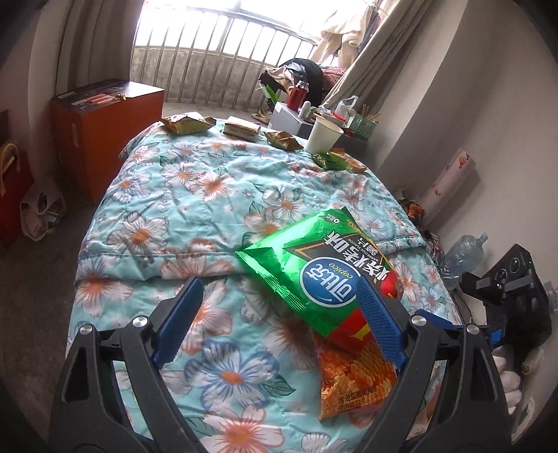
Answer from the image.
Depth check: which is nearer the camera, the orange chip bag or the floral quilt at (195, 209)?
The orange chip bag
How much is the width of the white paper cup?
2.4 in
